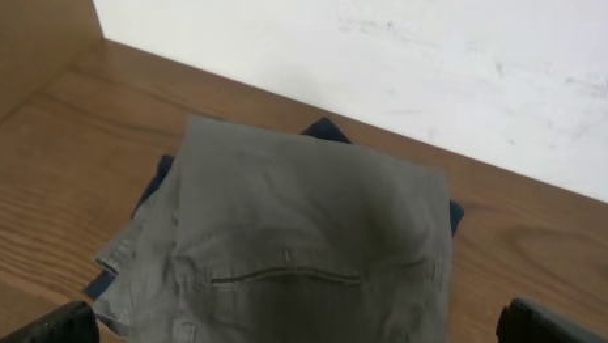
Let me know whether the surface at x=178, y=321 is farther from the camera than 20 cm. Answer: Yes
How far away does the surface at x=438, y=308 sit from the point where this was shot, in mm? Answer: It's about 335 mm away.
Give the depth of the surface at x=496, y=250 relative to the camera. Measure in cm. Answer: Approximately 46.3 cm.
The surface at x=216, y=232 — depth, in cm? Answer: Looks like 36.1 cm.
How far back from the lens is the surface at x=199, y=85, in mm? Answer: 588 mm.
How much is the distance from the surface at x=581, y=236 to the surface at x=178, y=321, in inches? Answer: My estimate is 17.6 in.
